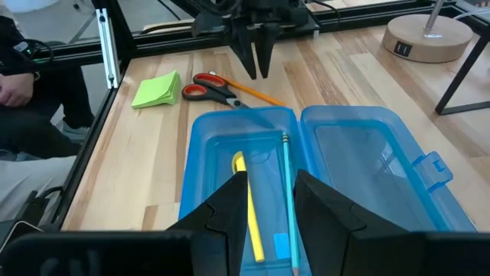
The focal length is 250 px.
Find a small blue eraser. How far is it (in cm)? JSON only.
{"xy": [282, 245], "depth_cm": 25.3}
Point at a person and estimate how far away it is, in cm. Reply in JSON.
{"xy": [15, 62], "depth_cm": 52.8}
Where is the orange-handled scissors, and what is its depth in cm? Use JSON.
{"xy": [210, 87], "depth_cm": 43.4}
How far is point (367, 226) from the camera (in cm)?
6.0
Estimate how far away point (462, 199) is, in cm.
26.9
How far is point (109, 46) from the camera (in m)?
0.475
